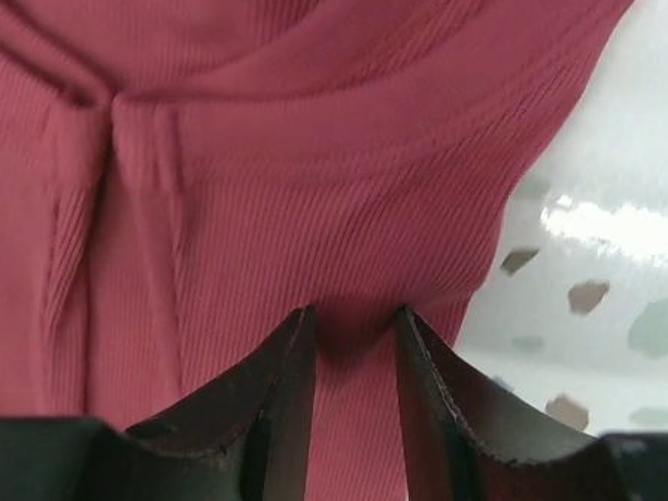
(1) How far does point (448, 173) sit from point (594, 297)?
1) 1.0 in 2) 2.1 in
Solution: 2) 2.1 in
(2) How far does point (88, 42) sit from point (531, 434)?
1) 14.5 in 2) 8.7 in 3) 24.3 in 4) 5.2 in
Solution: 4) 5.2 in
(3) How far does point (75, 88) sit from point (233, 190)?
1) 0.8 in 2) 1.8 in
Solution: 2) 1.8 in
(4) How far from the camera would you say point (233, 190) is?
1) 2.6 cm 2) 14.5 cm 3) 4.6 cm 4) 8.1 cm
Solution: 2) 14.5 cm
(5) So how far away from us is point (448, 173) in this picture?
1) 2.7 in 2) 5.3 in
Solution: 2) 5.3 in
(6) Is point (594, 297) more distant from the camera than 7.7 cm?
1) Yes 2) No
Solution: 1) Yes
